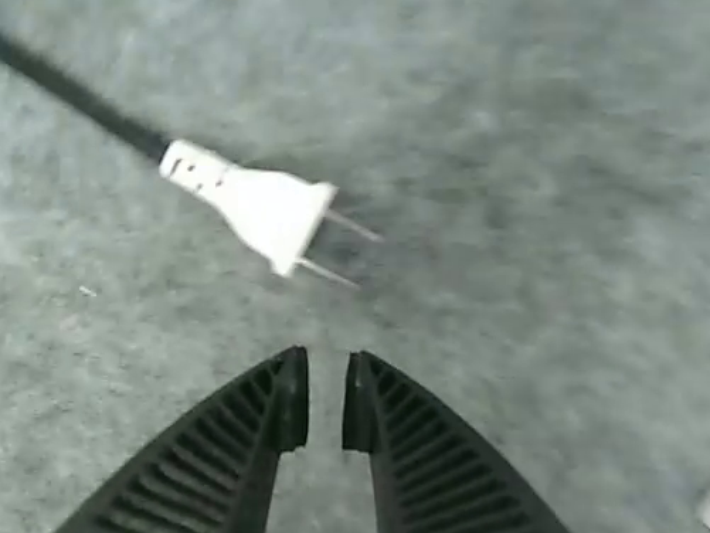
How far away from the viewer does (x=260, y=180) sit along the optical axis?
0.477 ft

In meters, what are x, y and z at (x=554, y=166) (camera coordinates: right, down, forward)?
(0.049, -0.025, 0.159)

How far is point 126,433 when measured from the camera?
160mm

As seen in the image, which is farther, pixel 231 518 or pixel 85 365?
pixel 85 365

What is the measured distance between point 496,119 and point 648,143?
3.8 cm

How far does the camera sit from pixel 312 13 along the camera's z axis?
0.153m

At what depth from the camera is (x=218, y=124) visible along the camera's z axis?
0.507 feet

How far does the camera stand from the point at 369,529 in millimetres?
164

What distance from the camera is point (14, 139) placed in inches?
6.02

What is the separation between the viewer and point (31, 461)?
159mm

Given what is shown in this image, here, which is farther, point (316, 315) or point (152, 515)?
point (316, 315)

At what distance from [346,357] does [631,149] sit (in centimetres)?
8.7

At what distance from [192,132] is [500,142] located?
0.246ft

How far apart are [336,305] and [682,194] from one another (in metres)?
0.090

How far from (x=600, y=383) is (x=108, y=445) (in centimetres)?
12.4

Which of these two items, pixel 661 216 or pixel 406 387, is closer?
pixel 406 387

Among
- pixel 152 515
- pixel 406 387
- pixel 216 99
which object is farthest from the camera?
pixel 216 99

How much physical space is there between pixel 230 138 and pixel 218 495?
9.1 cm

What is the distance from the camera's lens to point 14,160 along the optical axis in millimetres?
153

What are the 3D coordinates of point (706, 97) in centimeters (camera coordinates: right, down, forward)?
(8.6, -4.2, 15.9)

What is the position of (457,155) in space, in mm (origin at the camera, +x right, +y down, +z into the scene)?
(25, -27, 157)

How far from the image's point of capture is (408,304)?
160 mm

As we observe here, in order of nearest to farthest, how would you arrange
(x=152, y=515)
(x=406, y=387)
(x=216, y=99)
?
(x=152, y=515), (x=406, y=387), (x=216, y=99)
